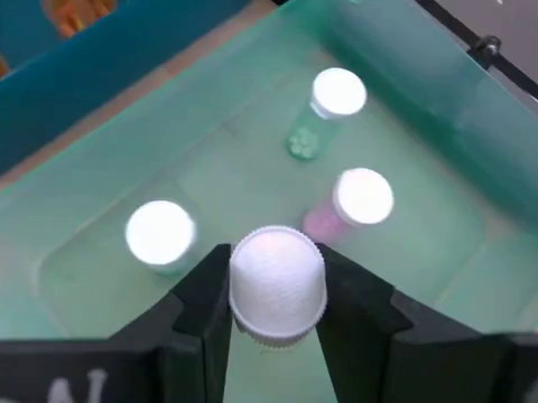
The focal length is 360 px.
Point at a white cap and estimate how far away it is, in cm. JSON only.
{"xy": [278, 284], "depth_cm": 8.0}
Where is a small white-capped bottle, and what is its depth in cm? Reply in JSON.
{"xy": [337, 101], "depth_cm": 16.9}
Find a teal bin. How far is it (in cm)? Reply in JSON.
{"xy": [484, 240], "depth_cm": 22.1}
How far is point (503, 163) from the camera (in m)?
0.211
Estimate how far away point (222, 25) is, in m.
0.241
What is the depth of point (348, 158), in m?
0.224
